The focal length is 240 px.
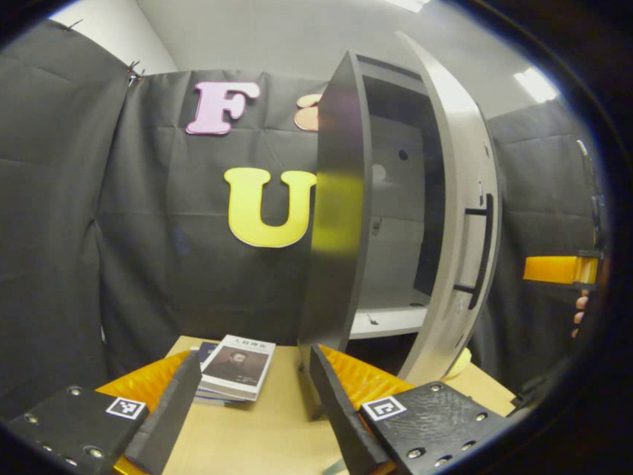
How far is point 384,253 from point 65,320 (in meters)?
1.085

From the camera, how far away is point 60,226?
0.403 metres

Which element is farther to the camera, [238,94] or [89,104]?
[238,94]

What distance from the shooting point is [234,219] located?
81.5 cm

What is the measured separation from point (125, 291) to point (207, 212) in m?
0.487

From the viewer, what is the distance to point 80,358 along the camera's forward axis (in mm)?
385

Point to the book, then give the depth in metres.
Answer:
[237,366], 0.528 metres

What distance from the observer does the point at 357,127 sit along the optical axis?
38.2 cm

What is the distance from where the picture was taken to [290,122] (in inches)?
35.70

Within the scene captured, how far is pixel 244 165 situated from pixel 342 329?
0.748 metres

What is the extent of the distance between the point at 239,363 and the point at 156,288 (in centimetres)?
46.8

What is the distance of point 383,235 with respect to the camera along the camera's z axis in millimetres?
736

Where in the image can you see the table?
(256,444)

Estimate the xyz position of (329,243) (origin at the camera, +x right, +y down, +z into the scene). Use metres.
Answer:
(0.030, 0.015, 0.543)

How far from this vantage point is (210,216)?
0.792m

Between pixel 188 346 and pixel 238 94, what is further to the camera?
pixel 238 94

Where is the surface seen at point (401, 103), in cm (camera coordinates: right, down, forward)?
(27.4, -42.1, 54.3)

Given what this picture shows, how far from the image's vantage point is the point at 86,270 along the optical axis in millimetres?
516

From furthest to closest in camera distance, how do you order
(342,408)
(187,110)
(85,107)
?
1. (187,110)
2. (85,107)
3. (342,408)
